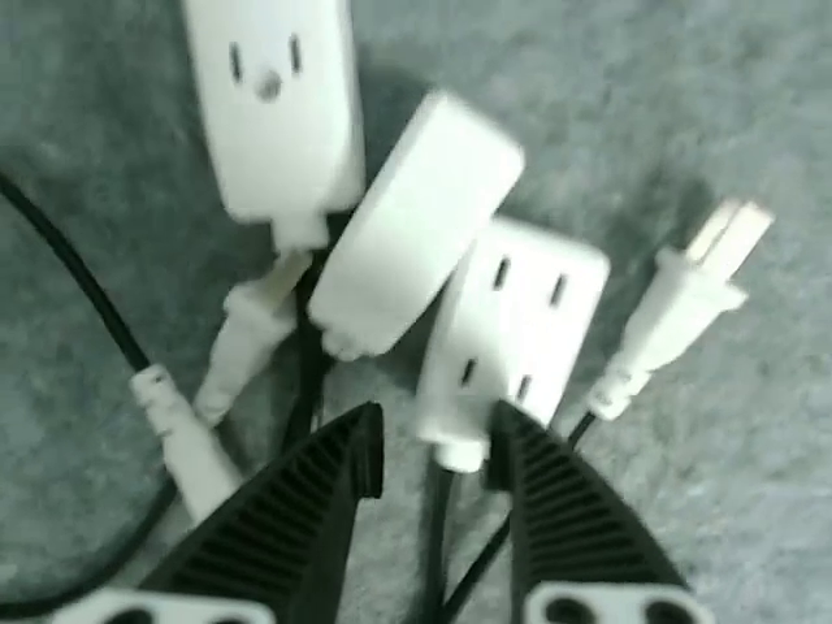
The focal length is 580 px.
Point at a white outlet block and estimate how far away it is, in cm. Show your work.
Position in the image: (455, 165)
Opposite edges: (330, 350), (484, 119)
Size in the image = √((484 - 330)² + (350 - 119)²) = 278 px
True size ≈ 5.9 cm
Depth = focal length · true size / size in the image = 580 · 5.9 / 278 = 12.3 cm
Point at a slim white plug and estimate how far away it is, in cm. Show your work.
Position in the image: (261, 321)
Opposite edges: (196, 394), (307, 253)
Size in the image = √((307 - 196)² + (394 - 253)²) = 179 px
True size ≈ 4.2 cm
Depth = focal length · true size / size in the image = 580 · 4.2 / 179 = 13.6 cm
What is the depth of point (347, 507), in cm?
10.7
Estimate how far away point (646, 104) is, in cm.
12.8
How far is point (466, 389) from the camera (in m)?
0.126
